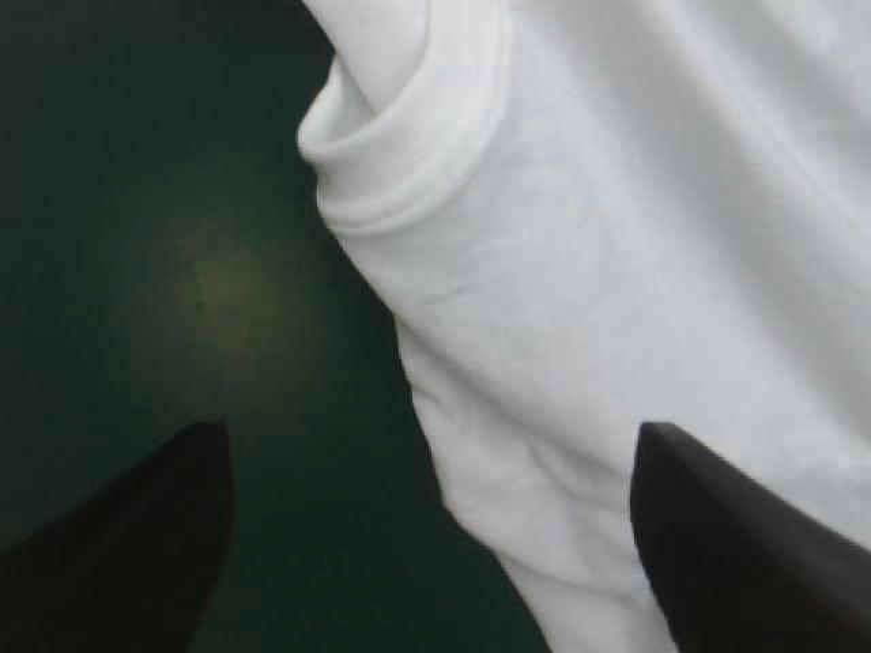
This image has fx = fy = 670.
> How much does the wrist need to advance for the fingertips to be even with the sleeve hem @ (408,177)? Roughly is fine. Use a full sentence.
The fingertips would draw even with the sleeve hem @ (408,177) after a forward move of 9 centimetres.
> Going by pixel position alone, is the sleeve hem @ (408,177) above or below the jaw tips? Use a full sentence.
The sleeve hem @ (408,177) appears above the jaw tips in the picture.
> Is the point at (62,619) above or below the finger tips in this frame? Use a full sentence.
The point at (62,619) appears below the finger tips in the frame.
